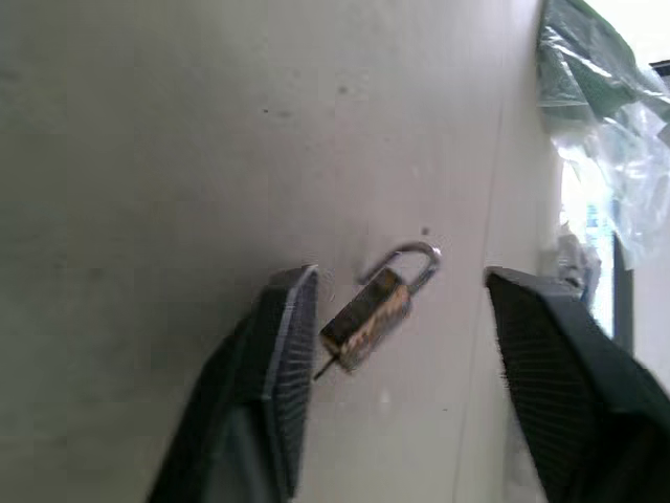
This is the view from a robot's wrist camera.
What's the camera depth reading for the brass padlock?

10.7cm

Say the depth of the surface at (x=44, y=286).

6.3cm

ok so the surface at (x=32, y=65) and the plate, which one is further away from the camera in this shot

can't see any plate

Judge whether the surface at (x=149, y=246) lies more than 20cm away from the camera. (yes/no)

no

